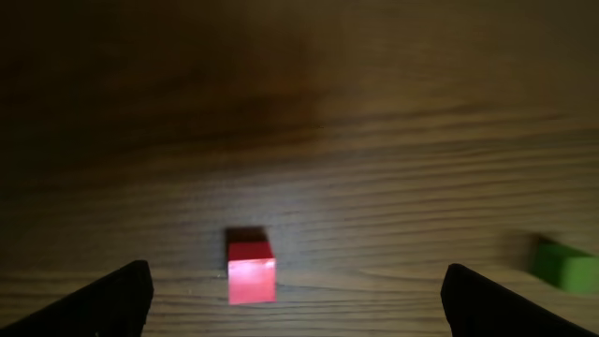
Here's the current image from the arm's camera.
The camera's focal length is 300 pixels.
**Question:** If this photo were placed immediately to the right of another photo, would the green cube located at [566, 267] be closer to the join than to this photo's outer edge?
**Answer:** no

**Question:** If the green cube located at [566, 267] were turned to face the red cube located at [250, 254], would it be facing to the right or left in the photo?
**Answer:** left

